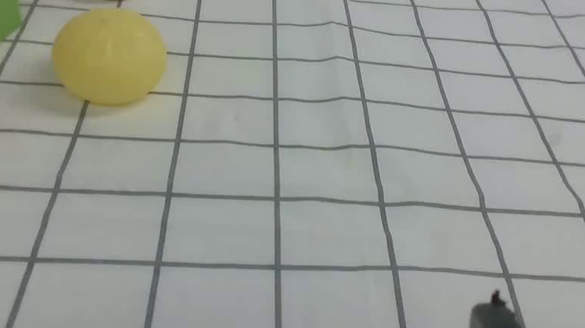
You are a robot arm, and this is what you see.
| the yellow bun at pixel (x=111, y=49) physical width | 2.1 in |
